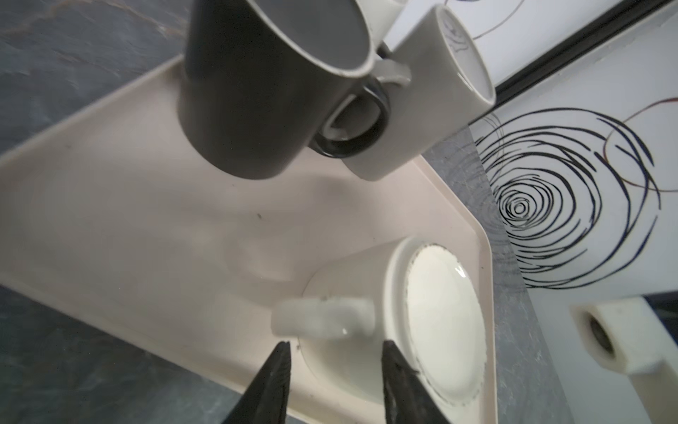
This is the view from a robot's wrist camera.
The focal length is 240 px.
Q: Still short of the tray near (128,219) after the jaws advance 0.1 meters straight ahead?
1. Yes 2. No
A: 2.
Q: how far left right up down to get on the tray near (128,219)
1. left: 0.103 meters and down: 0.033 meters 2. right: 0.103 meters and down: 0.033 meters 3. right: 0.103 meters and up: 0.033 meters 4. left: 0.103 meters and up: 0.033 meters
A: 4.
Q: Is the gripper lined up with the upside-down mug near (433,322) to within 0.03 meters?
1. No 2. Yes
A: 1.
Q: How far past the fingertips, in the pointing direction, is the upside-down mug near (433,322), in m?
A: 0.018 meters
